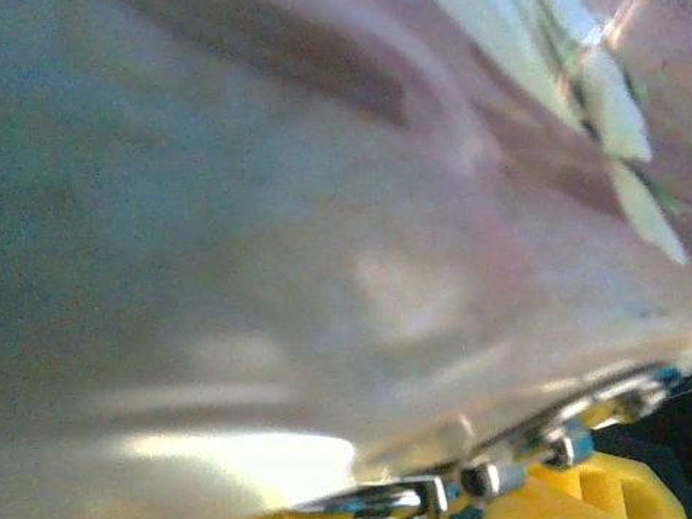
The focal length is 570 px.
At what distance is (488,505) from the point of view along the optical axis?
7.1cm

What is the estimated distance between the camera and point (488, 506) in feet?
0.234

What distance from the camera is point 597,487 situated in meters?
0.119

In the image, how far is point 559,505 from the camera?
0.234 feet

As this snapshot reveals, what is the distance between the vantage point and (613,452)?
0.126m

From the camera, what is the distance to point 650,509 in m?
0.119
